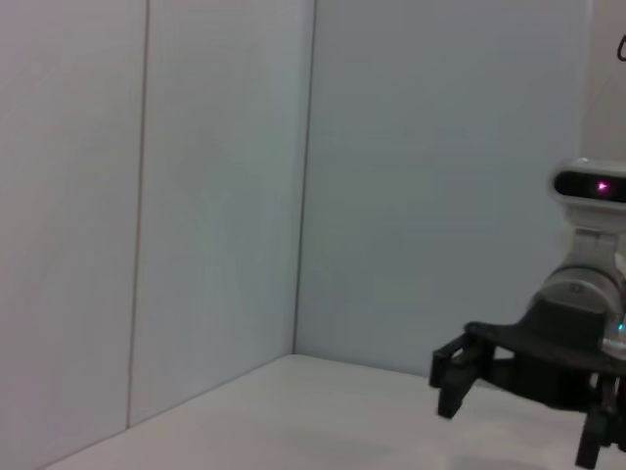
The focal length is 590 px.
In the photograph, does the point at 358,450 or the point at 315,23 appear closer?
the point at 358,450

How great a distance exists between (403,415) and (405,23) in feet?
1.826

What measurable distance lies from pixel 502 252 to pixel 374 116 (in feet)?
0.898

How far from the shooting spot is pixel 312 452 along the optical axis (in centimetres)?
58.6

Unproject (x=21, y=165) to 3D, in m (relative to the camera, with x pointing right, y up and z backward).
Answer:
(-0.217, 0.055, -0.458)

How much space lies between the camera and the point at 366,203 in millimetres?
900

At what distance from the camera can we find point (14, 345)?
469mm

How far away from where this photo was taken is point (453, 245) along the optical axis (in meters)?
0.855

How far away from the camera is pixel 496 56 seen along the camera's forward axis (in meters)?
0.837

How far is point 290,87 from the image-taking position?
0.887 metres

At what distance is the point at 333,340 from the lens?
3.009 feet

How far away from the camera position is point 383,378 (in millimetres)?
847

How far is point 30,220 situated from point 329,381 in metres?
0.473

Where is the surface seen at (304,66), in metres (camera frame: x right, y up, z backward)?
(-0.003, 0.266, -0.926)

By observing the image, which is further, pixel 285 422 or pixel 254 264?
pixel 254 264

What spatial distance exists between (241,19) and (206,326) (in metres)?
0.382

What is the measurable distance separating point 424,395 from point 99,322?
43.6 cm

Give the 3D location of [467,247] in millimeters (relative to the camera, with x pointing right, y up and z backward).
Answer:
(228, -14, -848)

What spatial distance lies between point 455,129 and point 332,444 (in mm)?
478

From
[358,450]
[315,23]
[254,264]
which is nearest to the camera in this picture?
[358,450]

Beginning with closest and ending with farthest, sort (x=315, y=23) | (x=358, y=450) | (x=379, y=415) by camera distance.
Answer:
1. (x=358, y=450)
2. (x=379, y=415)
3. (x=315, y=23)

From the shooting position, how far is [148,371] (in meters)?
0.623

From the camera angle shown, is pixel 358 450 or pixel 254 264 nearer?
pixel 358 450
